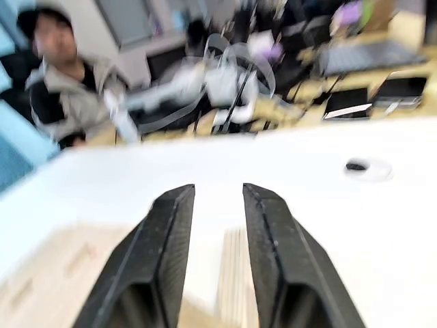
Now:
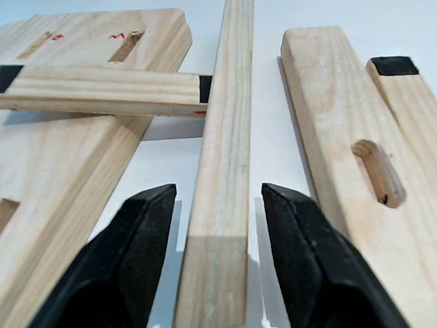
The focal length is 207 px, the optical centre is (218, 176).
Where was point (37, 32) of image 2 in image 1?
[78, 242]
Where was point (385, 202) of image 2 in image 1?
out of view
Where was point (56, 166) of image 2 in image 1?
out of view
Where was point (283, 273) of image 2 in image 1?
on the gripper
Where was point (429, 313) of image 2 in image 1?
out of view
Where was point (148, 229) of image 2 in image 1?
on the gripper
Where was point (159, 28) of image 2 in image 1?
hidden
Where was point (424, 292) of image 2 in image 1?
out of view
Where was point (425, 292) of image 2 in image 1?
out of view
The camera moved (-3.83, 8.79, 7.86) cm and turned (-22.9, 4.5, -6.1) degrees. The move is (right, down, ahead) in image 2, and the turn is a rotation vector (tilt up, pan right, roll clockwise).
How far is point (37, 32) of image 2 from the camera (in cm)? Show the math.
Same point in image 1: (78, 242)
Lens distortion: small
Corrected for the turn = (78, 242) rotated by (22.9, -4.5, 6.1) degrees = (56, 142)
Shift in y = 142 - 32 = 110 px
Pixels from centre = 142 - 176 = -34 px
Depth = (focal length * move down - pixels from centre * move ahead) / shift = (207 * 8.79 - (-34) * 7.86) / 110 = (1819.53 - (-267.24)) / 110 = 2086.77 / 110 = 19.0 cm
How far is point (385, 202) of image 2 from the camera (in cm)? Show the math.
Same point in image 1: out of view, so can't triangulate
Depth by eye ≈ 8.5 cm
